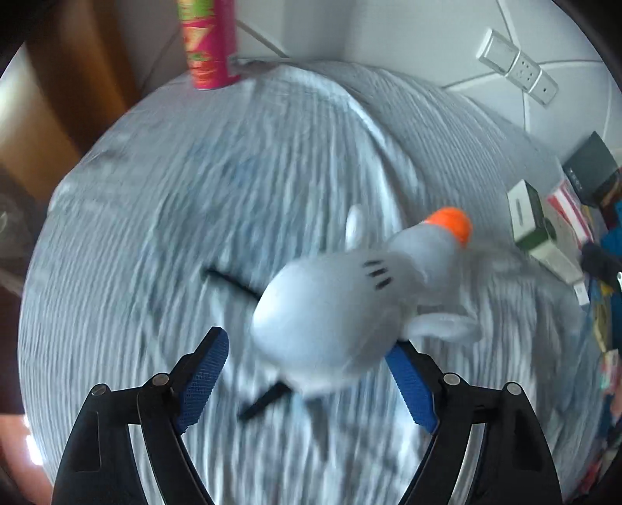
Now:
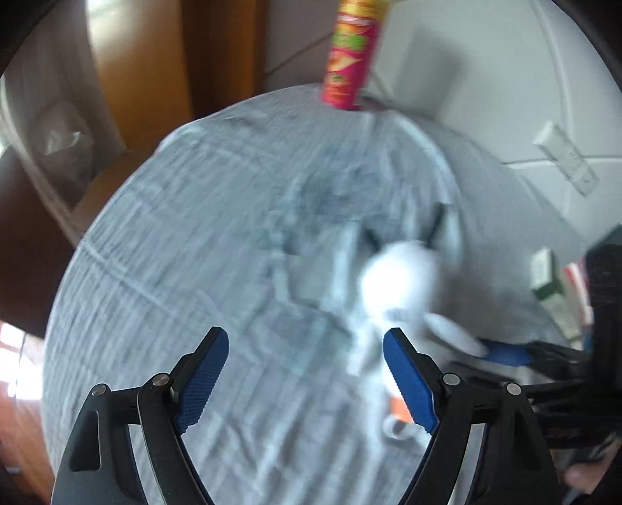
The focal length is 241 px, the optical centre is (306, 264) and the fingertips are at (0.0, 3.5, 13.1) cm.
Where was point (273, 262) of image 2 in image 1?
[144, 331]
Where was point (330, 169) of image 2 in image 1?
[194, 176]
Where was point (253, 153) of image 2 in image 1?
[113, 193]
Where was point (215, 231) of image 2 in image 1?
[92, 310]
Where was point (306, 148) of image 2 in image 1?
[166, 160]
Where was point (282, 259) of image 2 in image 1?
[150, 326]
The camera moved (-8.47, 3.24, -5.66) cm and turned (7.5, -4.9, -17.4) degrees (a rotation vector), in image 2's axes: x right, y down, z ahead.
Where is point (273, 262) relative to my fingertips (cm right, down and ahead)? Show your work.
Same point in image 1: (144, 331)
Lens distortion: too large to triangulate
Depth ≈ 19.4 cm
Right of the camera = (x - centre x) × depth / focal length = (273 - 306) × 19.4 / 241 = -2.7 cm
Down from the camera = (y - centre y) × depth / focal length = (262 - 264) × 19.4 / 241 = -0.2 cm
Offset = (right, down, depth) - fingertips = (-2.7, -0.2, 19.4) - (0.0, 3.5, 13.1) = (-2.7, -3.7, 6.3) cm
Between the fingers? no
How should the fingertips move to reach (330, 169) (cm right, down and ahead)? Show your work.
Same point in image 1: (194, 176)
Lens distortion: too large to triangulate
Depth ≈ 25.2 cm
Right of the camera ≈ 2.6 cm
Down from the camera ≈ -10.6 cm
Offset = (right, down, depth) - fingertips = (2.6, -10.6, 25.2) - (0.0, 3.5, 13.1) = (2.6, -14.1, 12.1) cm
Between the fingers? no
